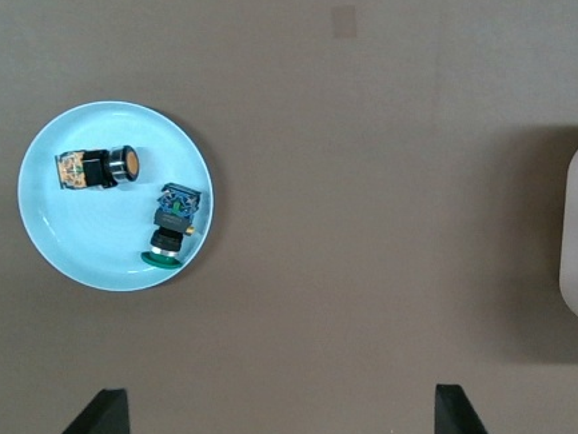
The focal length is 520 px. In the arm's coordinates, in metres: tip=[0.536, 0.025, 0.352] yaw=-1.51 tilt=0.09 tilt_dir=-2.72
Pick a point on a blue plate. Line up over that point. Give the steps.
Blue plate: pixel (92, 234)
Going straight down, the gripper lands at: (296, 202)
Error right in the picture ≈ -0.204 m
Error up in the picture ≈ -0.028 m
Picture right, in the arm's axes = (cos(yaw), sin(yaw)) = (cos(-1.51), sin(-1.51)) = (0.061, -0.998)
Picture up, in the arm's axes = (-sin(yaw), cos(yaw)) = (0.998, 0.061)
Move = error right · picture right + error up · picture up = -0.204 · (0.061, -0.998) + (-0.028) · (0.998, 0.061) = (-0.040, 0.202) m
Target = tip + move = (0.536, 0.025) + (-0.040, 0.202) = (0.496, 0.227) m
Length of the move = √((-0.040)² + 0.202²) = 0.206 m
Lined up before the move (within 0.02 m)? 0.206 ≥ 0.02, so no
